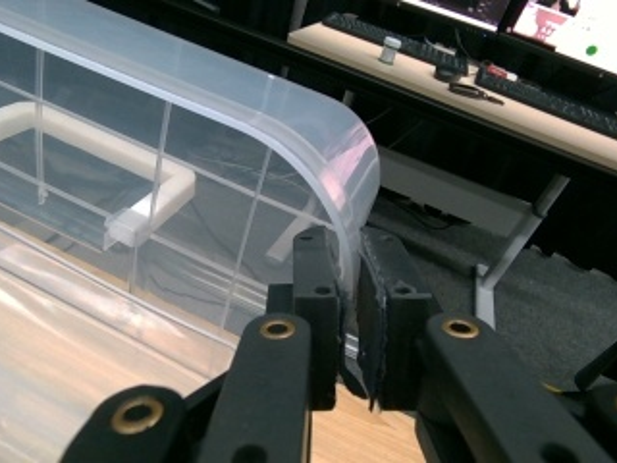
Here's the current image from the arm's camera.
3D dist point [587, 261] to point [421, 137]:
100cm
3D dist point [465, 47] to point [540, 319]:
106cm
3D dist point [417, 53] to point [519, 45]:
34cm
distance from camera to point [519, 45]:
126cm
